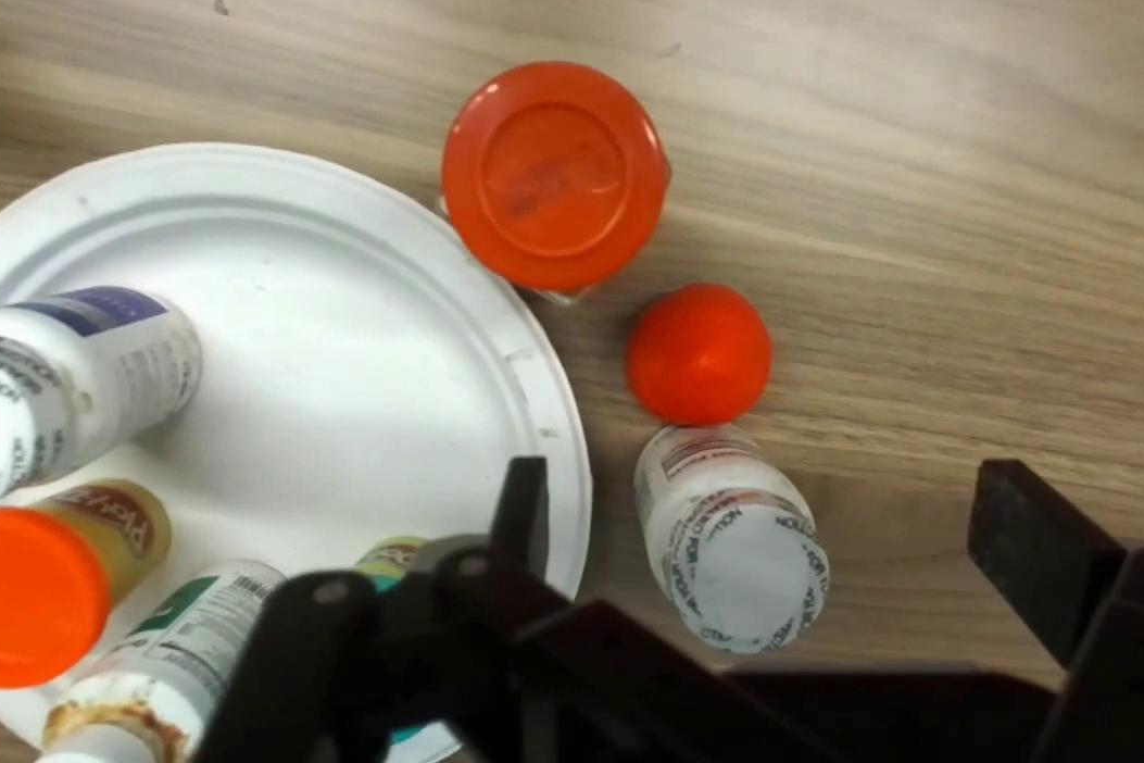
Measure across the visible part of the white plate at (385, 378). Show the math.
Actual size ≈ 14.1 cm
Opposite edges: (160, 147), (277, 567)
Size in the image = sqrt((277 - 160)^2 + (567 - 147)^2) = 436 px
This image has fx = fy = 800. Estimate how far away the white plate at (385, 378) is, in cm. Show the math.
Distance = focal length * actual size / size in the image = 800 * 14.1 / 436 = 25.9 cm
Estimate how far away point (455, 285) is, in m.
0.242
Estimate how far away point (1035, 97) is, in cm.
26.1
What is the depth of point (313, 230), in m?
0.240
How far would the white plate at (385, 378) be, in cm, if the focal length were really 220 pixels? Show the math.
Distance = focal length * actual size / size in the image = 220 * 14.1 / 436 = 7.1 cm
